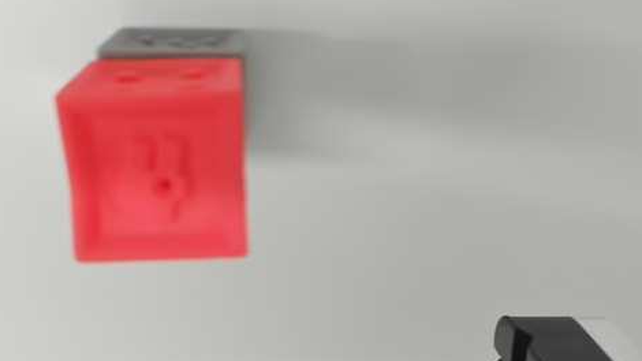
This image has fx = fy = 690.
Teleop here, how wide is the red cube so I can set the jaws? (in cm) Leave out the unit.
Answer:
5.2
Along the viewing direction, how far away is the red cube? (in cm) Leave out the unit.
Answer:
20.4
